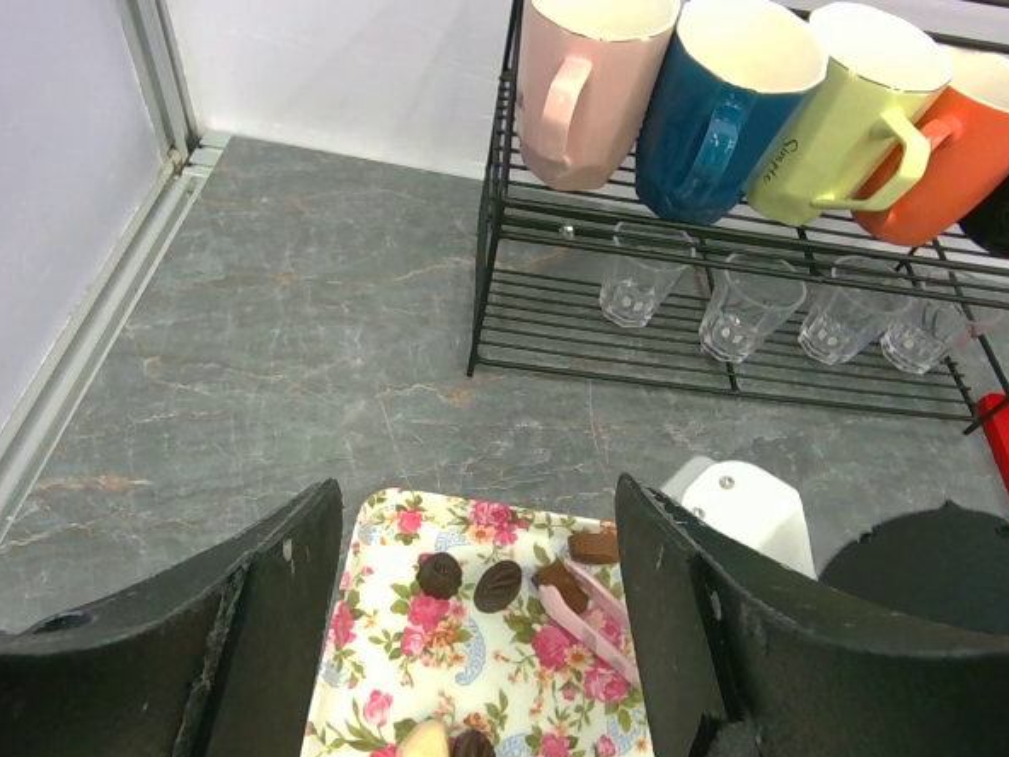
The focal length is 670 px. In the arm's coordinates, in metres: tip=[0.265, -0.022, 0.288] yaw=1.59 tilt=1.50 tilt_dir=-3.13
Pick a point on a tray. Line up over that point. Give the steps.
Tray: at (413, 657)
Where the gripper would land: (417, 727)
Gap right in the picture ≈ -0.004 m
Gap up in the picture ≈ 0.040 m
Picture right, in the arm's axes = (cos(yaw), sin(yaw)) = (cos(1.59), sin(1.59)) = (-0.019, 1.000)
Picture up, in the arm's axes = (-sin(yaw), cos(yaw)) = (-1.000, -0.019)
Move = gap right * picture right + gap up * picture up = -0.004 * (-0.019, 1.000) + 0.040 * (-1.000, -0.019) = (-0.040, -0.005) m
Target = tip + move = (0.265, -0.022) + (-0.040, -0.005) = (0.225, -0.027) m
Distance to move = sqrt((-0.040)^2 + (-0.005)^2) = 0.040 m
Already lined up (within 0.02 m)? 0.040 >= 0.02, so no
